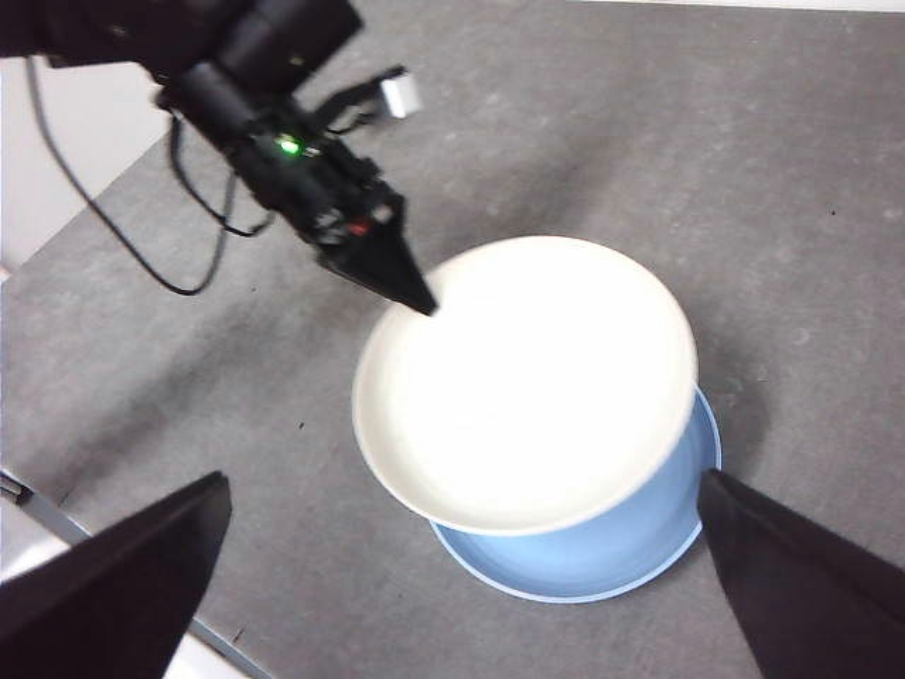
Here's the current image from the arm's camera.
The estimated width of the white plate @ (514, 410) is 19.3 cm.
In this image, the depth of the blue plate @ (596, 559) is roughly 39.8 cm.
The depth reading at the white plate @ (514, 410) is 37.0 cm.
